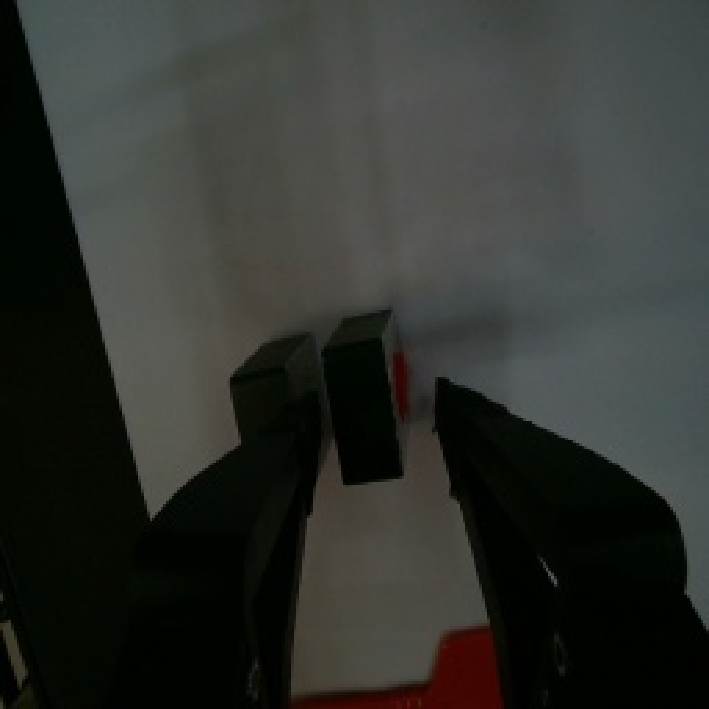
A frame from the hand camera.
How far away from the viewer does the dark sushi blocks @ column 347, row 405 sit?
13.8 cm
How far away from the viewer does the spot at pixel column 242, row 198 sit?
16.2 cm
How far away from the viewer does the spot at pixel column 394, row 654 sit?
19.6 cm
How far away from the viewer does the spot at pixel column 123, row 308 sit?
18.0 cm
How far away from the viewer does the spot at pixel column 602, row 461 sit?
8.7 cm
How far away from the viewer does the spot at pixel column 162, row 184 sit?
16.6 cm
